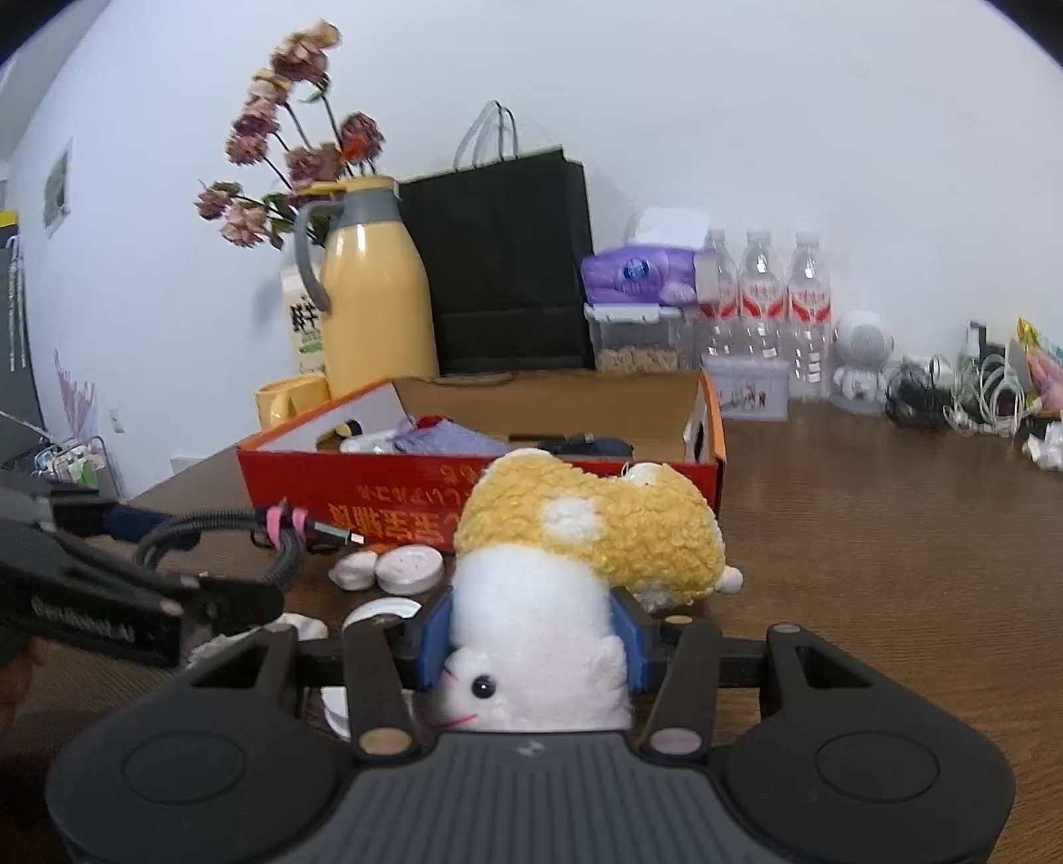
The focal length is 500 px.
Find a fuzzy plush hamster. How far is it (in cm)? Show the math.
Pixel: (572, 572)
Edge pixels: (450, 638), (618, 638)
Span in the image = 618 - 450 = 168 px
Physical span ≈ 4.0 cm
Distance = focal length · physical span / span in the image = 500 · 4.0 / 168 = 11.9 cm
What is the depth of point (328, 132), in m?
0.658
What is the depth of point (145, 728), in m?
0.046
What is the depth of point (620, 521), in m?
0.146
